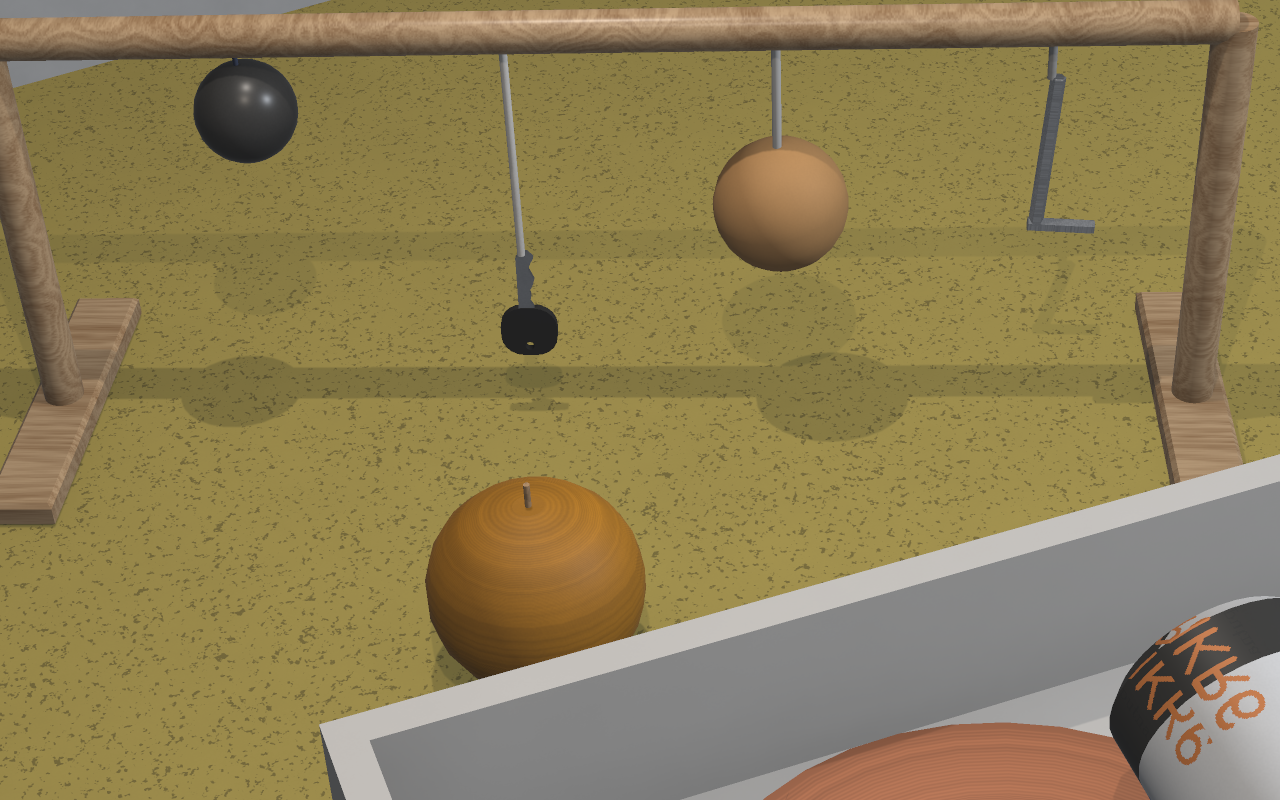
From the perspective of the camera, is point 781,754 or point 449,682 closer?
point 781,754

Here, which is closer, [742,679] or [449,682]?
[742,679]

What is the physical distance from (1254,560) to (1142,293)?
0.223 m

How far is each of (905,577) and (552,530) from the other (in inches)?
5.18

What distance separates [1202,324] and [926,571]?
0.736 ft

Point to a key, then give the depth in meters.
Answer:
(528, 317), 1.006 meters

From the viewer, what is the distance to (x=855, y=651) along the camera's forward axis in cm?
82.9

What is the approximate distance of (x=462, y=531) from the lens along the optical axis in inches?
33.94

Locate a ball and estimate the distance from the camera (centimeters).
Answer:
[245, 111], 93.2 centimeters

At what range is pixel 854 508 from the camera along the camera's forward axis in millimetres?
974

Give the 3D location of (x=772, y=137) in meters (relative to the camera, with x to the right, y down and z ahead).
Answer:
(0.054, -0.108, 0.945)

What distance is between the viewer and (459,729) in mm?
782

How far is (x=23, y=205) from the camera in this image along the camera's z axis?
0.978 meters

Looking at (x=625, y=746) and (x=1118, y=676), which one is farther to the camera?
(x=1118, y=676)

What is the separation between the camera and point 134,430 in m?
1.043

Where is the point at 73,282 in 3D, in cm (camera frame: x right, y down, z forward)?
(-28.1, -5.8, 114.4)

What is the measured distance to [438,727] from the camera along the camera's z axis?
2.552 ft

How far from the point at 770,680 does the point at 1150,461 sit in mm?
253

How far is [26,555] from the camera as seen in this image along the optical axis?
0.975 m
